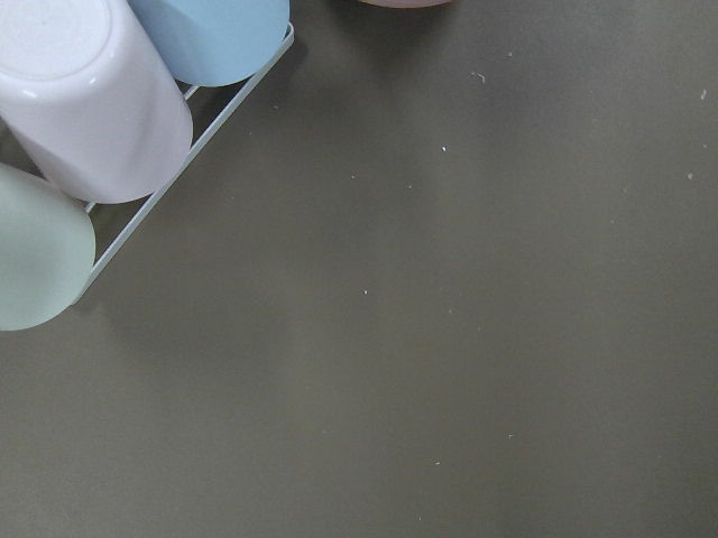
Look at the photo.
What is the depth value of point (588, 512) (m)?
About 0.373 metres.
Estimate depth: point (257, 152). In m, please.
0.339 metres from the camera.
How far away does point (334, 17) sit from the point where this was shot (m)?
0.342 metres from the camera.
Give the depth of point (587, 317) relative to the camera. In m, please.
Point (587, 317) sits about 0.368 metres away.
distance from point (587, 101) to point (257, 152) (m)?
approx 0.230 metres
What is the true 3D distance from point (587, 317) to point (334, 17) (m)?
Looks like 0.268 metres.
What's the depth to point (113, 397) (m)?
Close to 0.333 metres.
Please report the distance between the lens and point (587, 101). In m, please.
About 0.364 metres.
